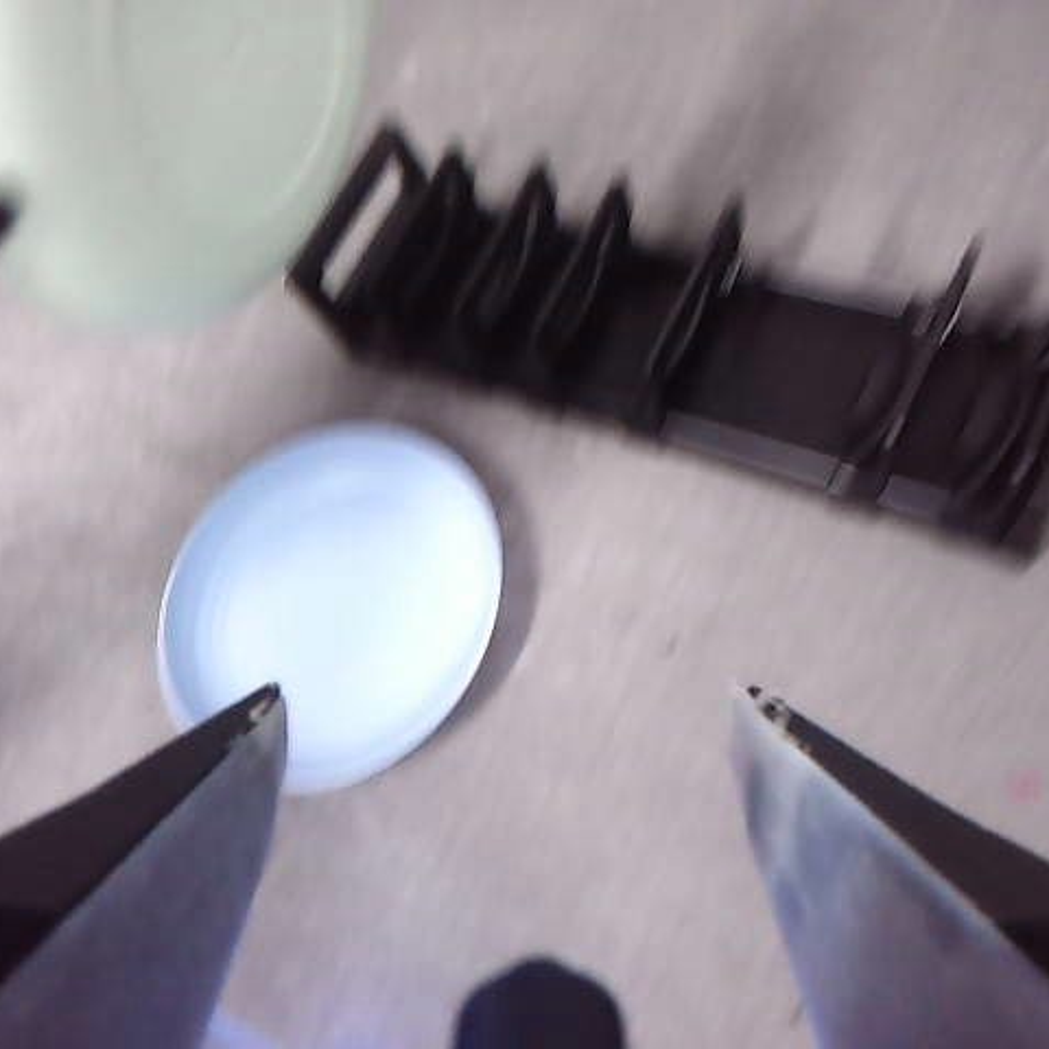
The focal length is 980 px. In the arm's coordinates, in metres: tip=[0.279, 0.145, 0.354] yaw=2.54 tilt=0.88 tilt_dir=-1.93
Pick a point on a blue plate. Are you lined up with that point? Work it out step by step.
Blue plate: pixel (337, 597)
Where the gripper would land if it went straight down: (740, 932)
Gap right in the picture ~ -0.203 m
Gap up in the picture ~ 0.174 m
Picture right, in the arm's axes = (cos(yaw), sin(yaw)) = (cos(2.54), sin(2.54)) = (-0.824, 0.566)
Picture up, in the arm's axes = (-sin(yaw), cos(yaw)) = (-0.566, -0.824)
Move = gap right * picture right + gap up * picture up = -0.203 * (-0.824, 0.566) + 0.174 * (-0.566, -0.824) = (0.069, -0.258) m
New position = tip + move = (0.279, 0.145) + (0.069, -0.258) = (0.348, -0.113) m
Distance to move = sqrt(0.069**2 + (-0.258)**2) = 0.267 m
Lined up (within 0.02 m)? 0.267 >= 0.02, so no
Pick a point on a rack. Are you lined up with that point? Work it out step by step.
Rack: pixel (728, 352)
Where the gripper would land if it went straight down: (740, 932)
Gap right in the picture ~ 0.022 m
Gap up in the picture ~ 0.286 m
Picture right, in the arm's axes = (cos(yaw), sin(yaw)) = (cos(2.54), sin(2.54)) = (-0.824, 0.566)
Picture up, in the arm's axes = (-sin(yaw), cos(yaw)) = (-0.566, -0.824)
Move = gap right * picture right + gap up * picture up = 0.022 * (-0.824, 0.566) + 0.286 * (-0.566, -0.824) = (-0.180, -0.223) m
New position = tip + move = (0.279, 0.145) + (-0.180, -0.223) = (0.099, -0.078) m
Distance to move = sqrt((-0.180)**2 + (-0.223)**2) = 0.287 m
Lined up (within 0.02 m)? 0.287 >= 0.02, so no
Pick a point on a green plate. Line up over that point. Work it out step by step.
Green plate: pixel (140, 132)
Where the gripper would land if it went straight down: (740, 932)
Gap right in the picture ~ -0.150 m
Gap up in the picture ~ 0.224 m
Picture right, in the arm's axes = (cos(yaw), sin(yaw)) = (cos(2.54), sin(2.54)) = (-0.824, 0.566)
Picture up, in the arm's axes = (-sin(yaw), cos(yaw)) = (-0.566, -0.824)
Move = gap right * picture right + gap up * picture up = -0.150 * (-0.824, 0.566) + 0.224 * (-0.566, -0.824) = (-0.003, -0.269) m
New position = tip + move = (0.279, 0.145) + (-0.003, -0.269) = (0.276, -0.124) m
Distance to move = sqrt((-0.003)**2 + (-0.269)**2) = 0.269 m
Lined up before moving (within 0.02 m)? 0.269 >= 0.02, so no
